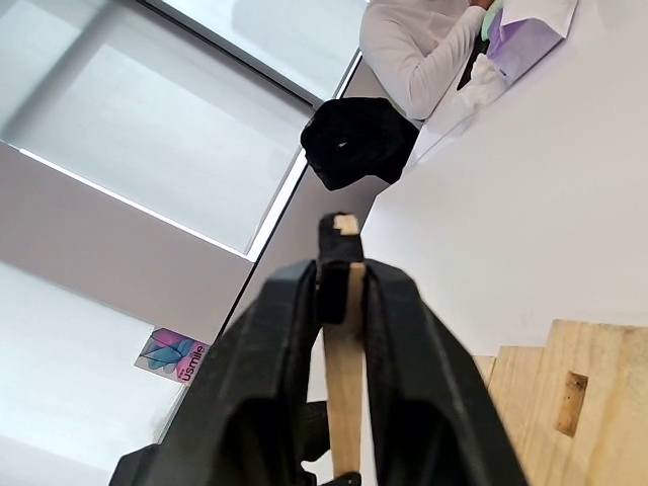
distance camera to the spot at pixel (418,78):
75 cm
the spot at pixel (142,365) distance from viewpoint:
158 cm
nearer to lens (the spot at pixel (612,464) / the spot at pixel (138,186)):
the spot at pixel (612,464)
direct distance the spot at pixel (138,186)–the spot at pixel (564,117):
189 cm
